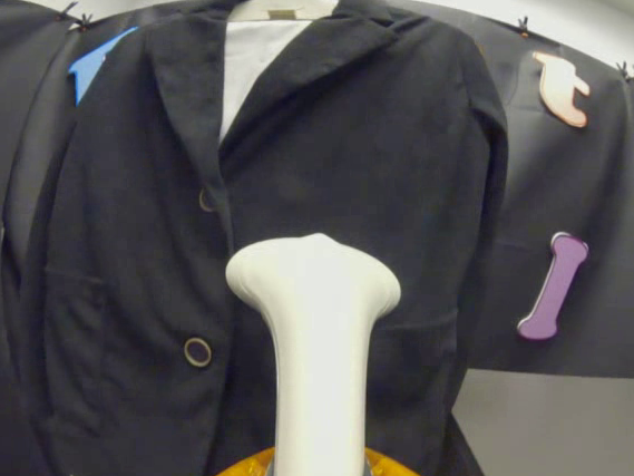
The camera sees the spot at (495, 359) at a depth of 75 cm.
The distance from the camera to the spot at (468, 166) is 27 cm.
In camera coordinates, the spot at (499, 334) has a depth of 75 cm.
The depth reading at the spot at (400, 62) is 28 cm.
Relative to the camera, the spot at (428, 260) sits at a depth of 25 cm.
